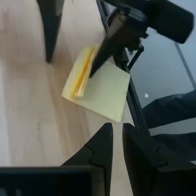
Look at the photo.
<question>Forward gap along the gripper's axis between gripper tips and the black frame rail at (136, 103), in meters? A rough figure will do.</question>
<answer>0.13 meters</answer>
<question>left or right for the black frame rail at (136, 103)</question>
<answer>Right</answer>
